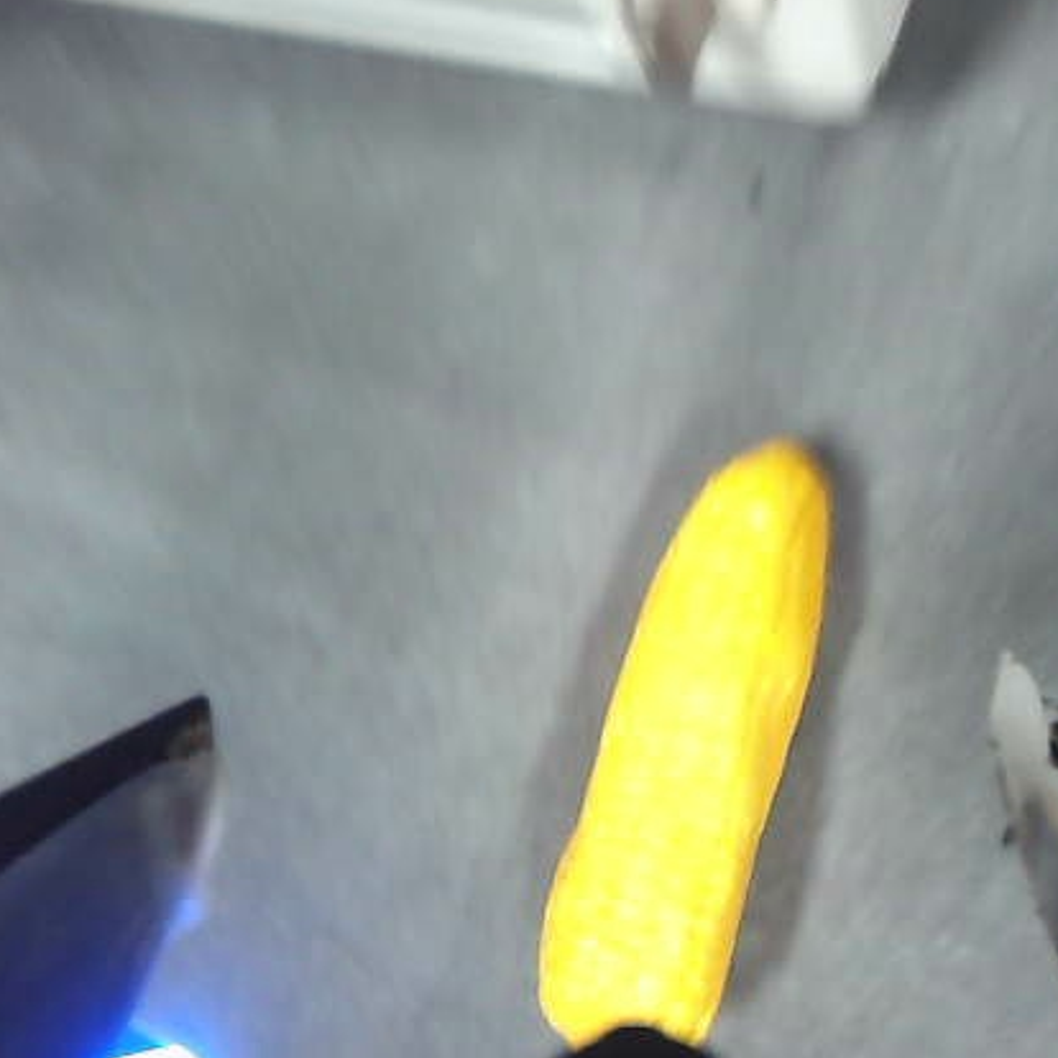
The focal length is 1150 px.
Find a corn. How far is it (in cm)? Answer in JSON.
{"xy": [701, 744], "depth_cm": 23.9}
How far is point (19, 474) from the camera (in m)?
0.344
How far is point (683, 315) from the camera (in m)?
0.298
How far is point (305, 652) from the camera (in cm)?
30.5
